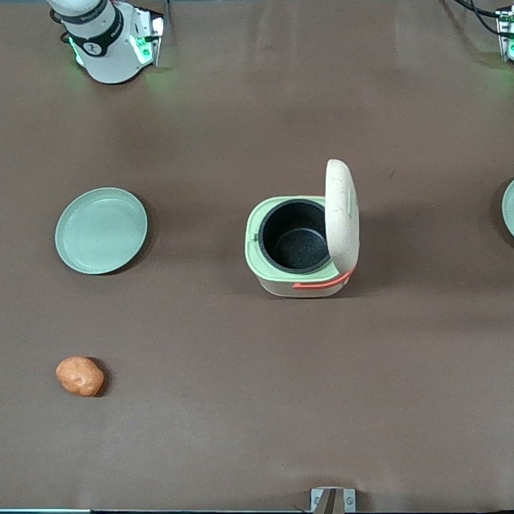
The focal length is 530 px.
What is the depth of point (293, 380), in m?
1.04
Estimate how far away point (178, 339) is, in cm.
107.7
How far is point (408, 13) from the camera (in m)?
1.34
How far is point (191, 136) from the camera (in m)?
1.24
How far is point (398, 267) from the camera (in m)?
1.11
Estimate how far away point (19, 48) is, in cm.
133.7
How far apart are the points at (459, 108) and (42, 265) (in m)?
1.00
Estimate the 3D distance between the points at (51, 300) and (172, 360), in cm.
29.4
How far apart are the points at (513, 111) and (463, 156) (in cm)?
17.4
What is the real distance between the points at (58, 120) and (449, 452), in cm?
113.2
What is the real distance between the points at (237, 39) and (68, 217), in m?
0.59
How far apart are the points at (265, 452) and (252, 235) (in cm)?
40.6
